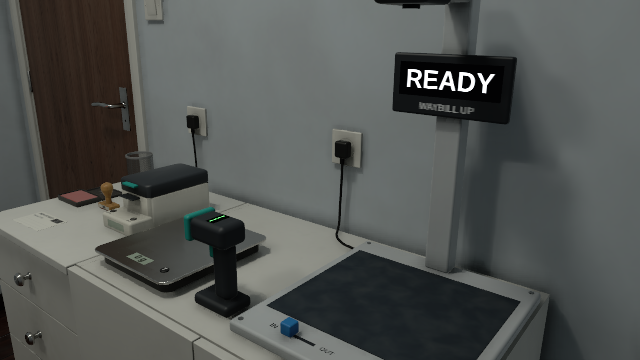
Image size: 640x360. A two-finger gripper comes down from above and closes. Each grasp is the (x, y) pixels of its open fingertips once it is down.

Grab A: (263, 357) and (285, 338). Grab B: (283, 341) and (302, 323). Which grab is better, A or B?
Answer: B

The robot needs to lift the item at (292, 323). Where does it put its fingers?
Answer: [[275, 335], [303, 327]]

